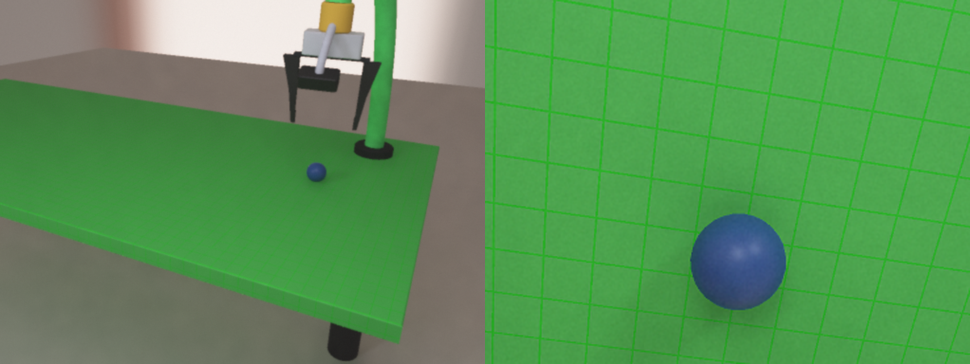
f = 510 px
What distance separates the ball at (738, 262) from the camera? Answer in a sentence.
It's about 0.192 meters away.

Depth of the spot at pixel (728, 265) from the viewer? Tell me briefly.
About 0.192 meters from the camera.

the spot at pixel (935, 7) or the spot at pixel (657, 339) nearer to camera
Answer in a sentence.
That would be the spot at pixel (935, 7).

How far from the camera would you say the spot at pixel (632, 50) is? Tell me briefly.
Looks like 0.207 meters.

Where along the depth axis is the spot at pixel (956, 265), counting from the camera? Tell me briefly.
Somewhere near 0.231 meters.

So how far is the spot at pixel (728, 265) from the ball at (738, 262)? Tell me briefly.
0.004 meters

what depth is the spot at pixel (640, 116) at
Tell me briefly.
Depth: 0.215 meters.

